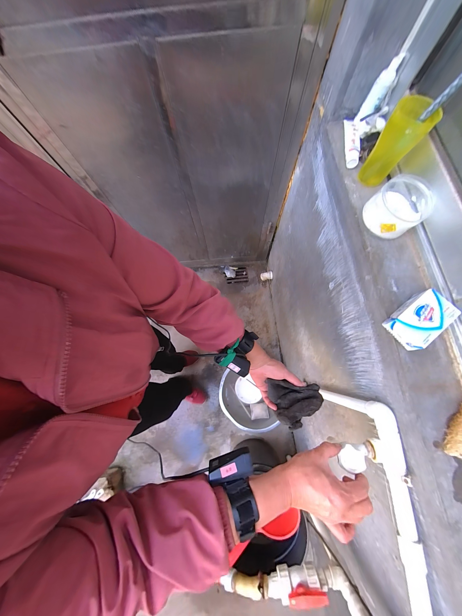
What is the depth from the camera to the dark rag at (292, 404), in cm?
44.6
